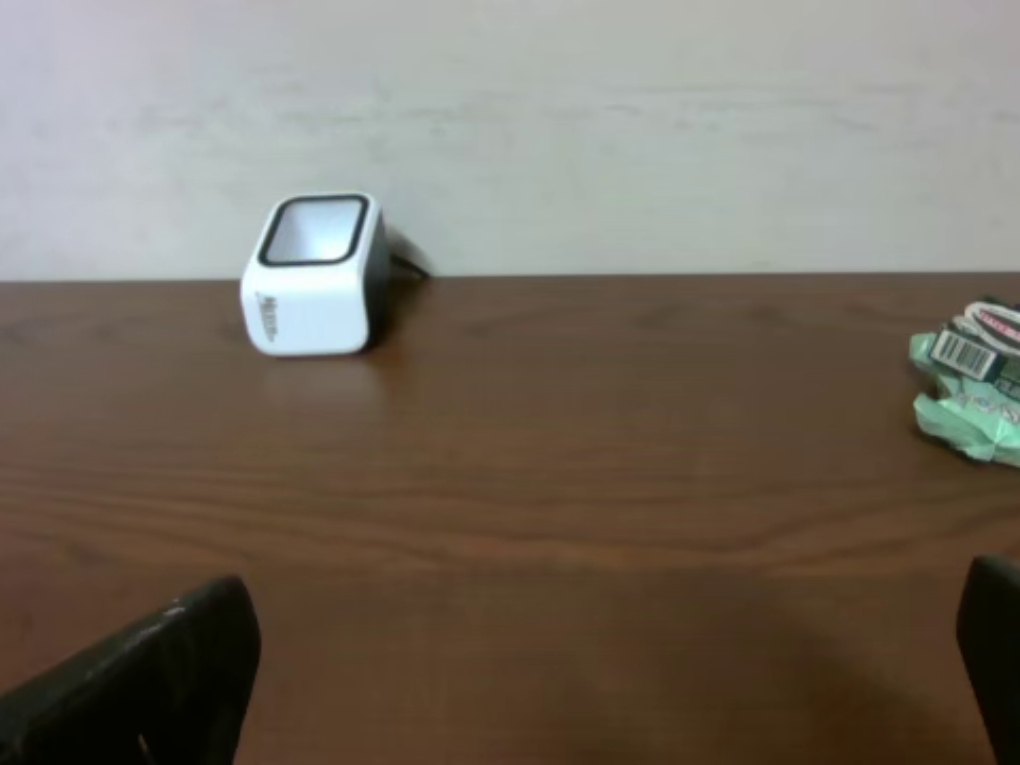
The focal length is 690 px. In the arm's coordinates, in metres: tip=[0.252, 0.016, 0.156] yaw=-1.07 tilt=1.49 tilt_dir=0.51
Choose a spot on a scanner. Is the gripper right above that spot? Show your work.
Scanner: pixel (311, 270)
Going straight down, the gripper lands: below the image
Error right in the image ≈ -0.204 m
Error up in the image ≈ 0.388 m
Image right, in the arm's axes = (cos(yaw), sin(yaw)) = (cos(-1.07), sin(-1.07)) = (0.480, -0.877)
Image up, in the arm's axes = (-sin(yaw), cos(yaw)) = (0.877, 0.480)
Move = error right × image right + error up × image up = -0.204 × (0.480, -0.877) + 0.388 × (0.877, 0.480) = (0.242, 0.365) m
Goal = tip + move = (0.252, 0.016) + (0.242, 0.365) = (0.494, 0.381) m
Distance to move = √(0.242² + 0.365²) = 0.438 m
Lined up (within 0.02 m)? 0.438 ≥ 0.02, so no
